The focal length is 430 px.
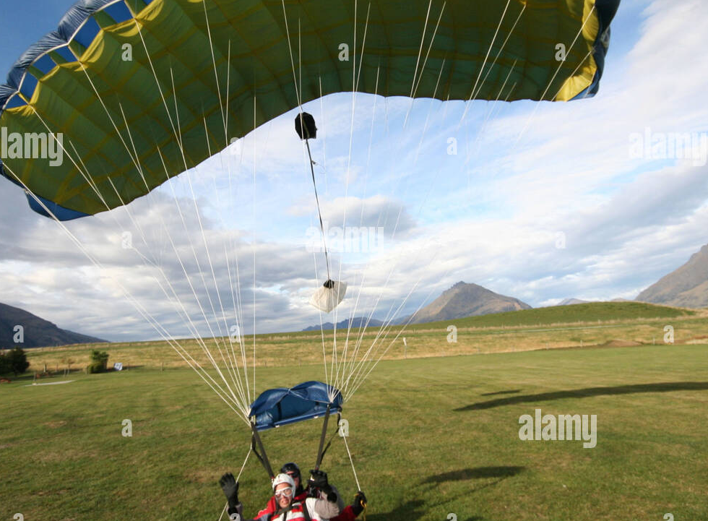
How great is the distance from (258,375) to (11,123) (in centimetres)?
2460

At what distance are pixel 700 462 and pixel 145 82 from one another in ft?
39.7

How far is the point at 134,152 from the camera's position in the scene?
9.19 metres

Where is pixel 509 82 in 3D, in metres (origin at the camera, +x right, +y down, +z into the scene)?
(3.29, -3.75, 9.30)

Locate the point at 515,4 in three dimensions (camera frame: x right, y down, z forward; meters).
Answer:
(2.78, -4.40, 7.65)

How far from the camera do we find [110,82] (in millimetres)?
7875

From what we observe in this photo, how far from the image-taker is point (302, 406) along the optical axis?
5840mm

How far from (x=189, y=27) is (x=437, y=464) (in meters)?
8.97

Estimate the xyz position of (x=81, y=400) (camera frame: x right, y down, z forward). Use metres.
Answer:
(-12.24, 6.32, 18.77)

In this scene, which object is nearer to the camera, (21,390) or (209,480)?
(209,480)

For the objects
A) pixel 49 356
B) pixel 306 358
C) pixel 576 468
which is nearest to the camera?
pixel 576 468

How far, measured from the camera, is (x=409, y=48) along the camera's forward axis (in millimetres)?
8831

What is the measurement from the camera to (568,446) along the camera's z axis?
28.2ft

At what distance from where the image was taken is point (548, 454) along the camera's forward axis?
26.7ft

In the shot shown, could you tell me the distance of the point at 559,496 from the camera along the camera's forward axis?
19.9ft

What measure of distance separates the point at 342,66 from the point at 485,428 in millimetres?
9003

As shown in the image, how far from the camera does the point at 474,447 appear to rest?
29.1ft

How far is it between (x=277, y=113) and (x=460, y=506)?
8557 millimetres

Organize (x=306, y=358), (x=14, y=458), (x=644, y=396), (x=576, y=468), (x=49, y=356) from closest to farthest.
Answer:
(x=576, y=468), (x=14, y=458), (x=644, y=396), (x=306, y=358), (x=49, y=356)

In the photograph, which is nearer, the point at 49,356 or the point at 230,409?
the point at 230,409

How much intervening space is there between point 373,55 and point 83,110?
19.0ft

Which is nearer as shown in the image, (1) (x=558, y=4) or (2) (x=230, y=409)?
(1) (x=558, y=4)

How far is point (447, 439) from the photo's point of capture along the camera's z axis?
9601mm
